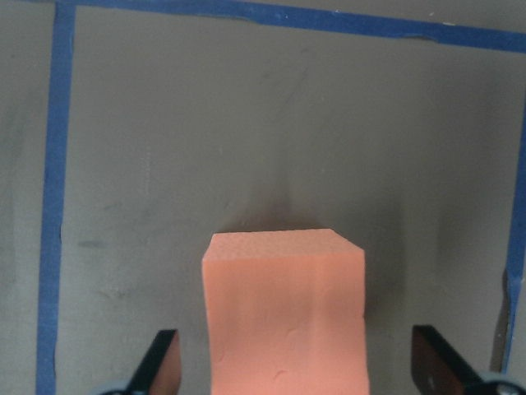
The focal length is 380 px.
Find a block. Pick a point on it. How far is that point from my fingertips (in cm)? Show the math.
Where the fingertips would meet: pixel (293, 336), depth ≈ 16.0 cm
Block: pixel (283, 304), depth ≈ 13.6 cm
Forward = object depth − fingertip depth = 13.6 − 16.0 = -2.4 cm
Right of the fingertips ≈ -0.5 cm
Down from the fingertips ≈ -2.0 cm
Straight-line distance = √(forward² + right² + down²) = √((-2.4)² + (-0.5)² + (-2.0)²) = 3.2 cm
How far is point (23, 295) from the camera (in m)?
0.188
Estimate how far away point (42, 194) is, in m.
0.185
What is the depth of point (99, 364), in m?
0.193
